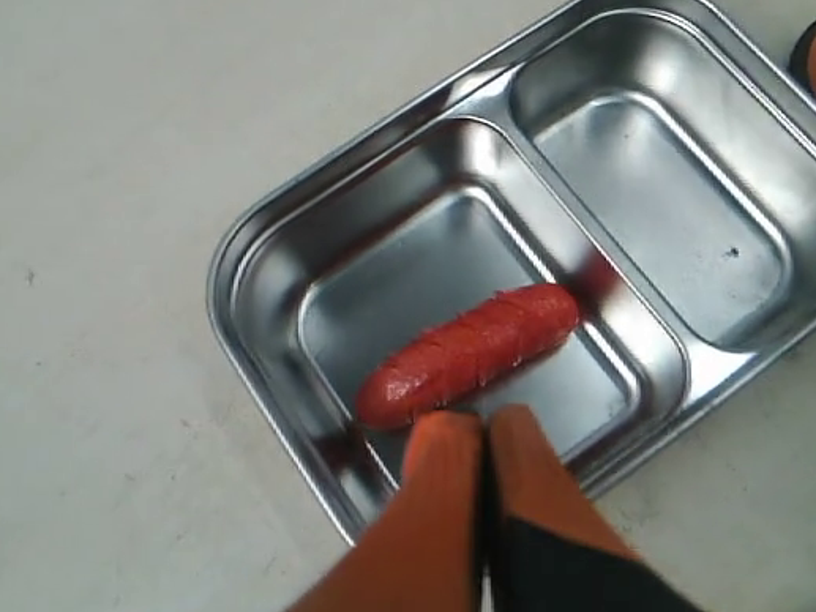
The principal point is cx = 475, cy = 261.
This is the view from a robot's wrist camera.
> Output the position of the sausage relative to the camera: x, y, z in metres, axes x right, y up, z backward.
(-0.003, -0.036, -0.297)
